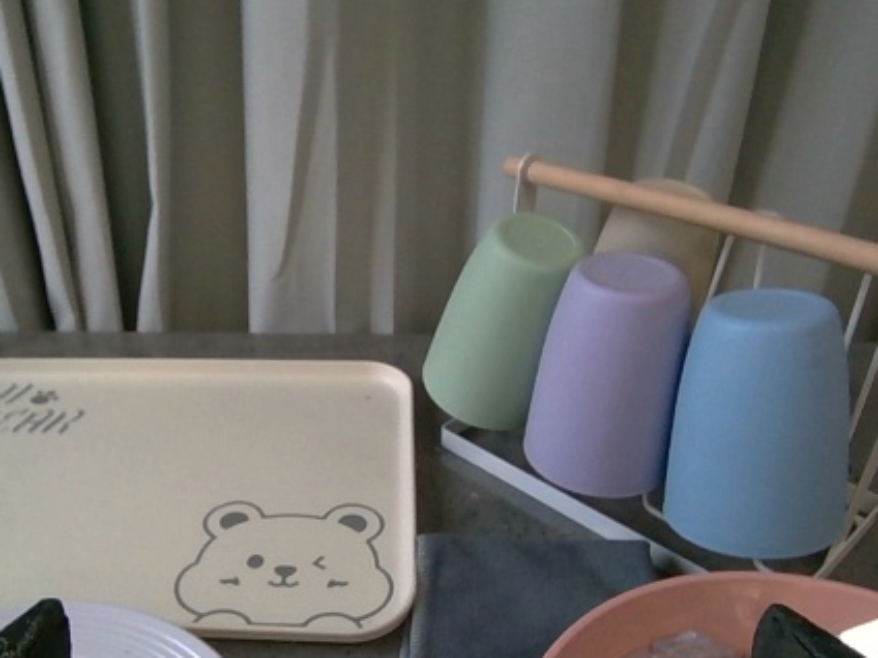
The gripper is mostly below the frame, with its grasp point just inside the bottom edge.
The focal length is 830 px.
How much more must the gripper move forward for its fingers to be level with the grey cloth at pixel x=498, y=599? approximately 23.7 centimetres
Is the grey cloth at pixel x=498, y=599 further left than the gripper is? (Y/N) N
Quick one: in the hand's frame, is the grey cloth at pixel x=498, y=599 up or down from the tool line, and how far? 20.0 centimetres down
